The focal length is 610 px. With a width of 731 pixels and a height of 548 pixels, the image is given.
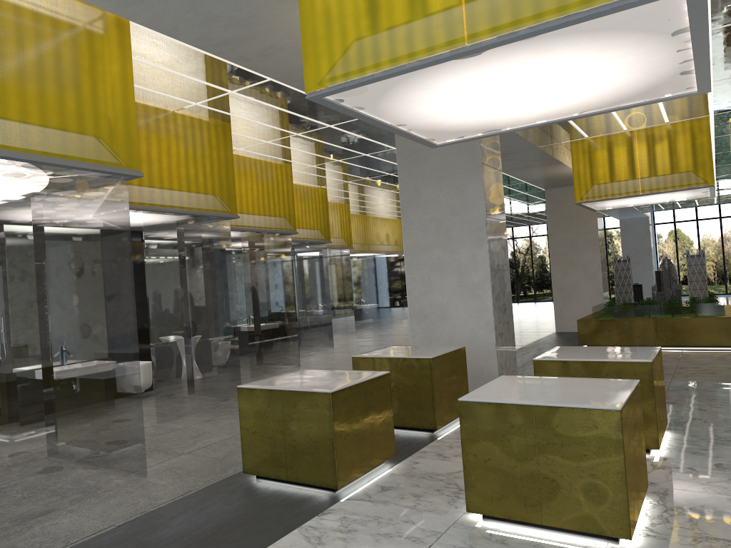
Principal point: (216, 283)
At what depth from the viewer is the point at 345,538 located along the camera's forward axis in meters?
5.51

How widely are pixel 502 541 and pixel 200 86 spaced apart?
8.27 m

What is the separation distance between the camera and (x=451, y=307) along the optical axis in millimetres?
11683

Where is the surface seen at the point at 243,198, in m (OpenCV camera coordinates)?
(0.69, -2.23, 15.89)

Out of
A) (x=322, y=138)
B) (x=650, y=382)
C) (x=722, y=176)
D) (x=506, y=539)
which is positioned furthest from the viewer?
(x=722, y=176)

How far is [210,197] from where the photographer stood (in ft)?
40.6

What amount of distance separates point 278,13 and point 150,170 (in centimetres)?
479

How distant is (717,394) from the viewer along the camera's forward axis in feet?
34.0

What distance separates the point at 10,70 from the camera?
6.51m

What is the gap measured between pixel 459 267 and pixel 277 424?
631 centimetres

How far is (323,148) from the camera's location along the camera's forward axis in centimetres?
1595

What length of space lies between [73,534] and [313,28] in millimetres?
5476

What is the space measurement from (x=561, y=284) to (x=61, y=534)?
72.6ft

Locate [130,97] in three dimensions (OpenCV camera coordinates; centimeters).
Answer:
(-111, -240, 785)

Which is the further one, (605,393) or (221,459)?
(221,459)

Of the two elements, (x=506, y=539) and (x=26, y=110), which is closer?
(x=506, y=539)

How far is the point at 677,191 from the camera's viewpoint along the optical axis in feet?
51.7

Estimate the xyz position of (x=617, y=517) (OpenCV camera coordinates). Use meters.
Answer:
(3.22, 1.89, 4.92)

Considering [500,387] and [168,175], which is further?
[168,175]

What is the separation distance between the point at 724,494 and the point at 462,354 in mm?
4167

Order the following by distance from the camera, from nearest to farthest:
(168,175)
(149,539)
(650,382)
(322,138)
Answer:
(149,539) < (650,382) < (168,175) < (322,138)

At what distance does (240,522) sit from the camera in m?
6.05

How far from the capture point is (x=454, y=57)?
5.10 m
